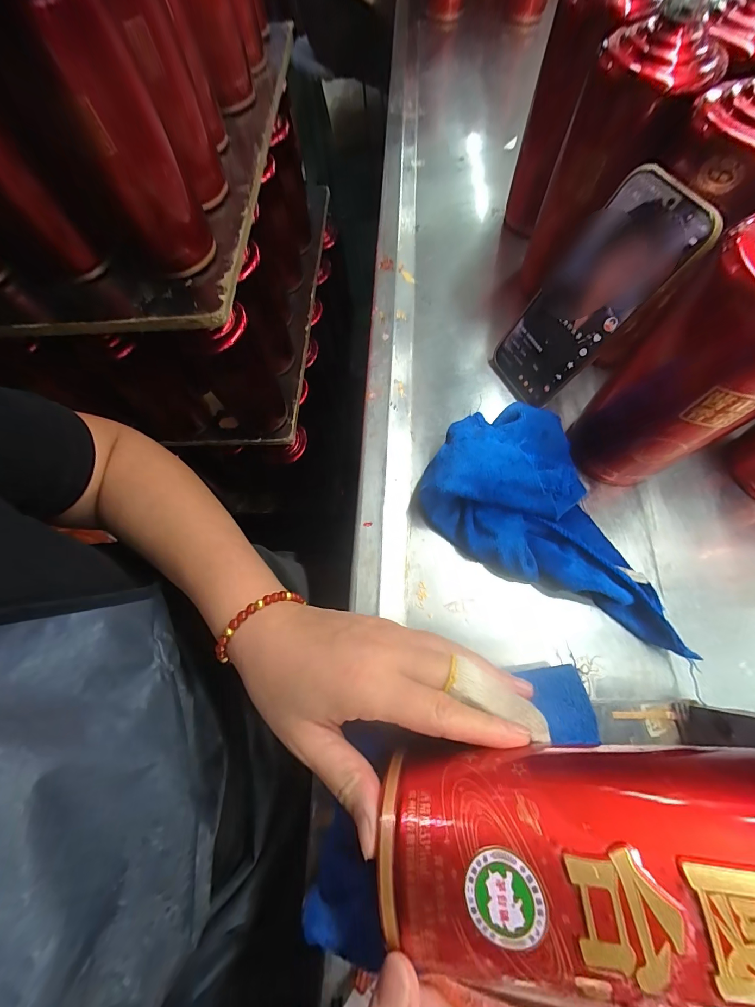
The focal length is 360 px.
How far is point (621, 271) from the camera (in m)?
0.277
